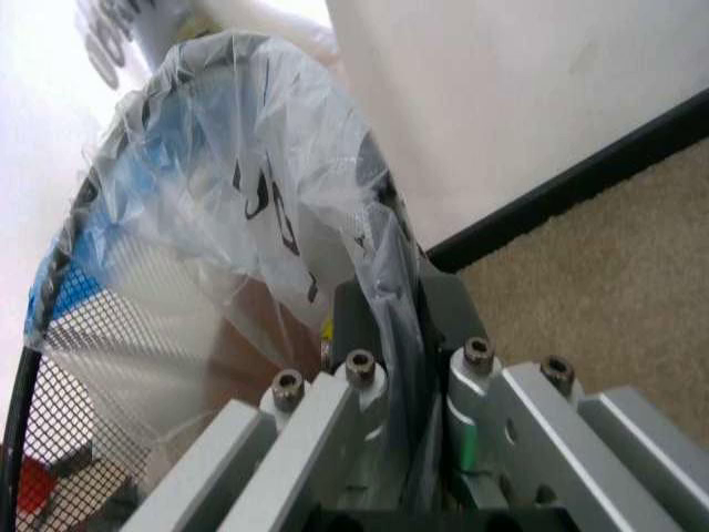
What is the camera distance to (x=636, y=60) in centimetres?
39.3

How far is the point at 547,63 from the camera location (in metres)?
0.388

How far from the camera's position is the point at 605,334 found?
0.406 metres

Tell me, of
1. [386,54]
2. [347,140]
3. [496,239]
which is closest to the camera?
[347,140]

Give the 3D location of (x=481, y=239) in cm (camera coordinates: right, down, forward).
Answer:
(18.5, -3.2, 51.0)

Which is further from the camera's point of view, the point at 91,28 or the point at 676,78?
the point at 676,78

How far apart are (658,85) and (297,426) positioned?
533 mm

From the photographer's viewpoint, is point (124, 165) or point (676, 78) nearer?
point (124, 165)

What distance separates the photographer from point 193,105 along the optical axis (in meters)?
0.161

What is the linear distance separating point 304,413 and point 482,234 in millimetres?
480

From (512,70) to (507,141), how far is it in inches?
2.62

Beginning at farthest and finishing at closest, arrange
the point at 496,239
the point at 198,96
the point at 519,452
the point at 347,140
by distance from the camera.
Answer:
the point at 496,239 > the point at 198,96 > the point at 347,140 > the point at 519,452

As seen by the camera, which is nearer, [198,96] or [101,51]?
[198,96]

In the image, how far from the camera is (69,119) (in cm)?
38.5

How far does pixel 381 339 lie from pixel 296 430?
3.4cm

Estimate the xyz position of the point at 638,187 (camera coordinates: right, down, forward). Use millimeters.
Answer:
(370, -79, 459)

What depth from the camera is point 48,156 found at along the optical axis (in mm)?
406

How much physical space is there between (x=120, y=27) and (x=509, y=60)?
36.9cm

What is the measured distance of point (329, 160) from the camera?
120 mm

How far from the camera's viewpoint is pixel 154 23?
30.4cm

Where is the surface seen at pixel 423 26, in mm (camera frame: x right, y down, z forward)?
(73, -184, 360)

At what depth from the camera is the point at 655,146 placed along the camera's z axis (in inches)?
17.58

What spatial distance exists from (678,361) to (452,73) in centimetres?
31.9
